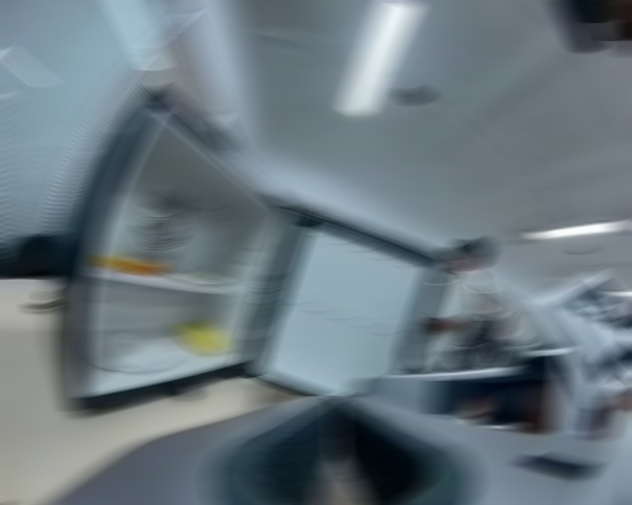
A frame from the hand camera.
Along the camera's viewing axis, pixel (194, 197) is 52.7 centimetres out.
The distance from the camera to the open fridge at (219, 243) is 61.1 centimetres.
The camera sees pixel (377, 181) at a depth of 309.9 centimetres.
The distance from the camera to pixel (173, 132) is 27.5 centimetres.
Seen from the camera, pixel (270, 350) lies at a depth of 45.7 centimetres.
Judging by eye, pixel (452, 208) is 300.6 centimetres from the camera.
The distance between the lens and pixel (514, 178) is 245.0 centimetres.
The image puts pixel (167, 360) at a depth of 33.8 centimetres.
